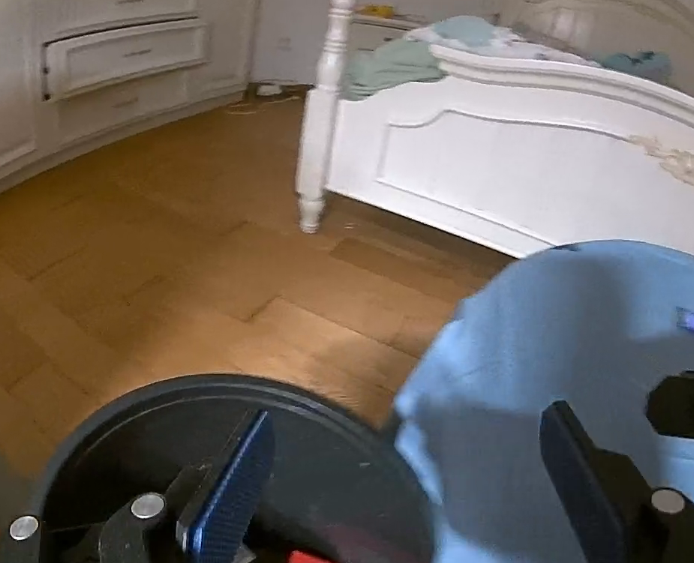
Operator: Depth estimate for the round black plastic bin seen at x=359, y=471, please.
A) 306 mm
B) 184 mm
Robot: A)
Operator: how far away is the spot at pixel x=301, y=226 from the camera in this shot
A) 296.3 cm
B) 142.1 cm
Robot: B)
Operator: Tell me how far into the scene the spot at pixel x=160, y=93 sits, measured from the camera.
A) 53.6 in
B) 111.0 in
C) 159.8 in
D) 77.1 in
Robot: D)
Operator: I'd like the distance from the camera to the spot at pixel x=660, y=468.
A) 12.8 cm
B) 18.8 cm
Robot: B)
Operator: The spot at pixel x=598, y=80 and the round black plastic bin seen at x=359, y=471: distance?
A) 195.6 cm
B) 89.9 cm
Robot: B)
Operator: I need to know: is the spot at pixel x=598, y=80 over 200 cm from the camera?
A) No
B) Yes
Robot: A)
